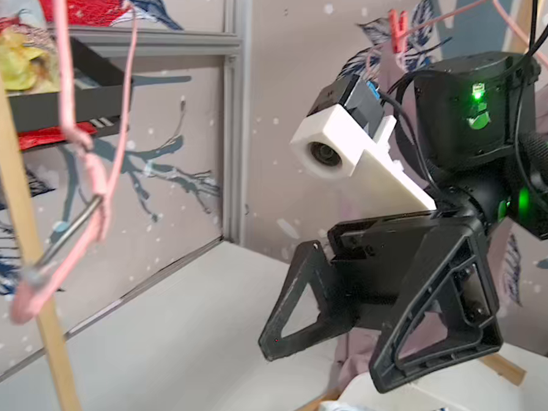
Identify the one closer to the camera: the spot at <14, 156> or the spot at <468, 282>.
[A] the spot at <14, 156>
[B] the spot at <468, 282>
[B]

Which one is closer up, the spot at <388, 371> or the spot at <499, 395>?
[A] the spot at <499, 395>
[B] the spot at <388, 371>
[B]

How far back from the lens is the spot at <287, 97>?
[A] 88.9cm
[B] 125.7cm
[A]

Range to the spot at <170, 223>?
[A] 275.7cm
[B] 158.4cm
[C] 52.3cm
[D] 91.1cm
[D]

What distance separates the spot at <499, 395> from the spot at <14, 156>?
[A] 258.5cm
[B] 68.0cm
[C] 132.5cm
[B]

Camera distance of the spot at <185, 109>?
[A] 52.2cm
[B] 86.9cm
[B]

